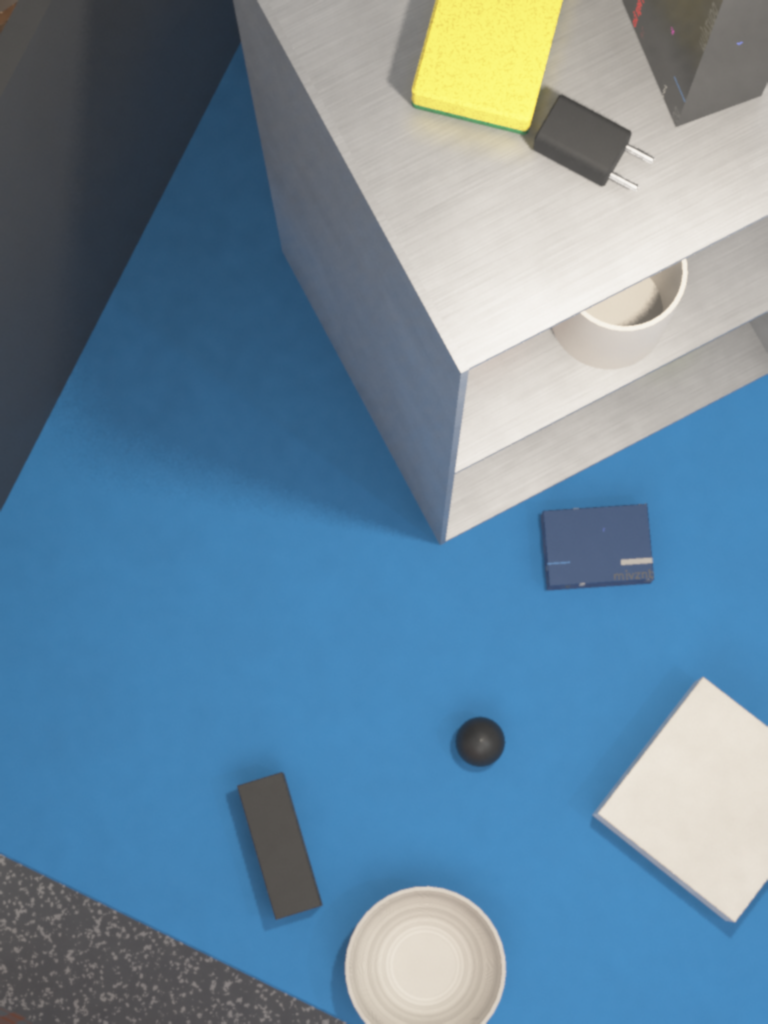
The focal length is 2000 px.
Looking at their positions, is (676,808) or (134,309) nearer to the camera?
(676,808)

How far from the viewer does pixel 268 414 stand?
5.841ft

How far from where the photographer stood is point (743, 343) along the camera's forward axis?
5.848 ft

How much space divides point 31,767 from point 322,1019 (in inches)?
29.96

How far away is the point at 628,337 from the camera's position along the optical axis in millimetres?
1370

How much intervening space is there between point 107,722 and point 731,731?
0.53 metres

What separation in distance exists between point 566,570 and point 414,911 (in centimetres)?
31.7

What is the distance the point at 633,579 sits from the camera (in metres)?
1.72

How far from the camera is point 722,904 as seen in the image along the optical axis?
5.427 ft

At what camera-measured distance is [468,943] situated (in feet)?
5.54

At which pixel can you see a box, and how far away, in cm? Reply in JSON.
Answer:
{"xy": [700, 800], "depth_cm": 166.9}

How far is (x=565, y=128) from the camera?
3.730 feet

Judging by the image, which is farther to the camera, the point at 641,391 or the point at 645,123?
the point at 641,391

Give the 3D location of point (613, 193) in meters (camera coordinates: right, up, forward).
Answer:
(0.132, 0.184, 1.156)

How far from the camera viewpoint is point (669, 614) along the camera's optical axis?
5.730 feet

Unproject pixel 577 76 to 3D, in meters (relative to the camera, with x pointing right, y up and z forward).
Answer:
(0.113, 0.254, 1.168)

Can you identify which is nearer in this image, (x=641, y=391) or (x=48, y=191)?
(x=48, y=191)

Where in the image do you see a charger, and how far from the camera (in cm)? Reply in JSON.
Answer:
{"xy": [586, 142], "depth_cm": 113.5}

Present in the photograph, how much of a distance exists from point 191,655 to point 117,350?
28.2cm
